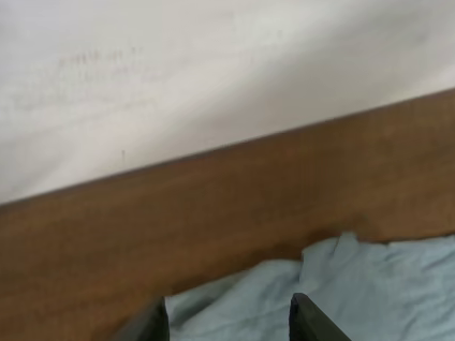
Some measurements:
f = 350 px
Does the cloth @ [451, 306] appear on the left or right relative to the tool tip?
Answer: Pretty sure it's right.
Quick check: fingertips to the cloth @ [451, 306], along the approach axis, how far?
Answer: 0.154 metres from the fingertips.
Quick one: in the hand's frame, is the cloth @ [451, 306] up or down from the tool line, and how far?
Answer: Move the gripper 0.151 metres down.
